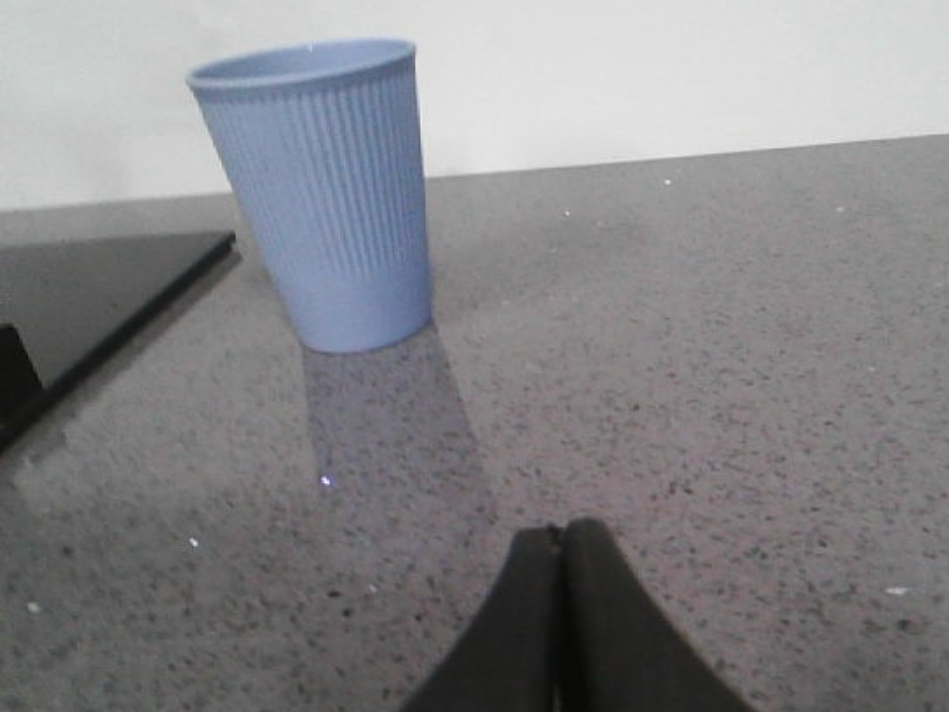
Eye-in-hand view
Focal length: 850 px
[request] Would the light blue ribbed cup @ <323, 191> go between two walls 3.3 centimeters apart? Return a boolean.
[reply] False
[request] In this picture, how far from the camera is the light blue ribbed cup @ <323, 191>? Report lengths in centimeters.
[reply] The camera is 29.7 centimeters from the light blue ribbed cup @ <323, 191>.
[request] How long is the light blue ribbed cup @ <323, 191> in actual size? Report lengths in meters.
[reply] I'd put the light blue ribbed cup @ <323, 191> at 0.125 meters.
